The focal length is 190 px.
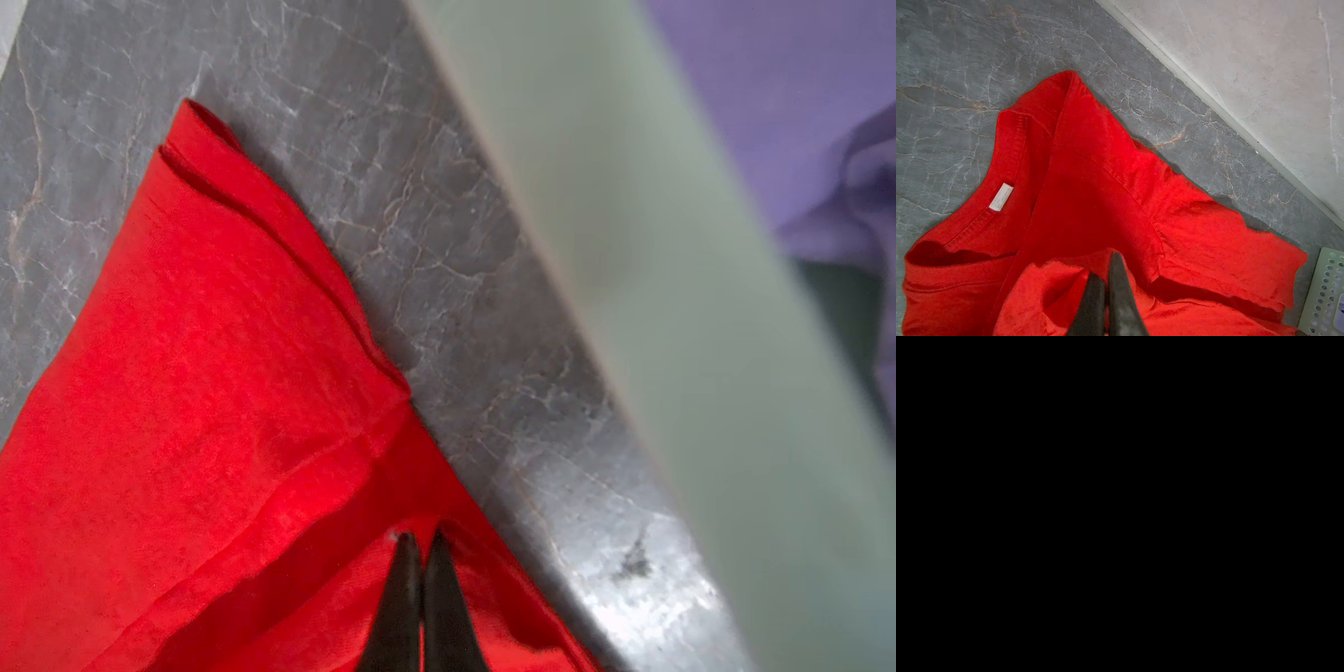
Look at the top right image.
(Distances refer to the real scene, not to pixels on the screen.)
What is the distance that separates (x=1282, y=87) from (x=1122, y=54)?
23.1cm

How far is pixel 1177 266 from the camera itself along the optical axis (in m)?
0.297

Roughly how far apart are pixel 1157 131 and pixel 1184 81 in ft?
0.292

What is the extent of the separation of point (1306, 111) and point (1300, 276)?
14.59 inches

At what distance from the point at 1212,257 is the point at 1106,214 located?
0.209 meters

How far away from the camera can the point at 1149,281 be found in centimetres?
26.7

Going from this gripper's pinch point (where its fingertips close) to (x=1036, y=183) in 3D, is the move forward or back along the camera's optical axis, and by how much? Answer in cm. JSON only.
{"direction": "forward", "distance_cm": 10.5}

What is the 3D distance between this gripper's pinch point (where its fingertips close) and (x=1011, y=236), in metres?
0.145

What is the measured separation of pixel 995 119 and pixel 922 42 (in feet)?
0.273

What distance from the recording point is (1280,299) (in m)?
0.413

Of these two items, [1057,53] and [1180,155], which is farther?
[1180,155]

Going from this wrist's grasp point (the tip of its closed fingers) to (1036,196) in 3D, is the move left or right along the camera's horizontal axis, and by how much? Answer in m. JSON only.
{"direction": "left", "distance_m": 0.084}

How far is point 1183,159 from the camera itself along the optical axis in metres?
0.297

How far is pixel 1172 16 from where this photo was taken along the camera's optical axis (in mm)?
242

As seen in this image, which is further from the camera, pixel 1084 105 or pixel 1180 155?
pixel 1180 155

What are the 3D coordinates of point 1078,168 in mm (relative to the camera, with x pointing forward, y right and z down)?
(218, -49, 1)

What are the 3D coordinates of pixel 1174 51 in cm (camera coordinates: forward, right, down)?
(28.5, 8.2, -16.6)

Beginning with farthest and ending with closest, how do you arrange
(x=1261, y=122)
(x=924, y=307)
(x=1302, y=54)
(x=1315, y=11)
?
(x=1261, y=122) > (x=1302, y=54) > (x=1315, y=11) > (x=924, y=307)

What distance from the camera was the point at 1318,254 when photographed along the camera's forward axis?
49.3cm

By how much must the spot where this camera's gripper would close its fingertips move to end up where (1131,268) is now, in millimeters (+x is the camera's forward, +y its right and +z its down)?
(163, 21, 78)

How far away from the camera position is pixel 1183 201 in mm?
293

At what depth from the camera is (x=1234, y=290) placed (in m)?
0.357

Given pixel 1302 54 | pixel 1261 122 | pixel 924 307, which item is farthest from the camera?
pixel 1261 122

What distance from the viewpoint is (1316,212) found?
48.9 cm

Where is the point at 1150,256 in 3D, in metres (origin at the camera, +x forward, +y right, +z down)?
(0.268, 0.041, 0.114)

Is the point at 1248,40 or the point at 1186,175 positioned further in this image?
the point at 1186,175

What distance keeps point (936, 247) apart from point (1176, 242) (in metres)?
0.283
